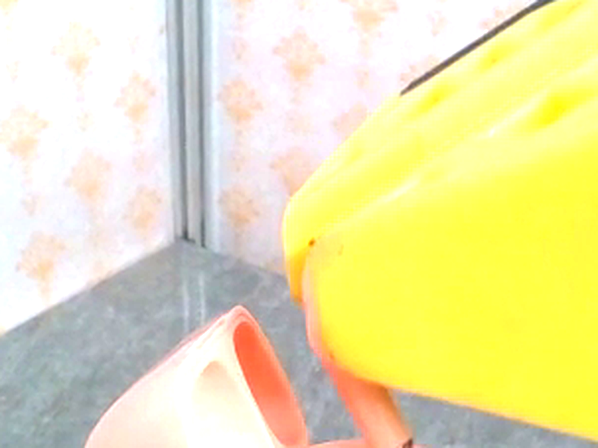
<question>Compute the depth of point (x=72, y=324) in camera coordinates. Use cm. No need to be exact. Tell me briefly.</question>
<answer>Looks like 73 cm.</answer>
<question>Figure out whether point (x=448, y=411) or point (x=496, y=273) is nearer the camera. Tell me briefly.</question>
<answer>Going with point (x=496, y=273).</answer>
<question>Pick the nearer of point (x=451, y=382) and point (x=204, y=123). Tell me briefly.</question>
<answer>Should be point (x=451, y=382).</answer>
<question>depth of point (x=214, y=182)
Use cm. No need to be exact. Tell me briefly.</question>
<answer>That's 91 cm.</answer>
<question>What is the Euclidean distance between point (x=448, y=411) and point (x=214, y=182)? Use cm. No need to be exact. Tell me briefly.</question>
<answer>Around 41 cm, point to point.</answer>
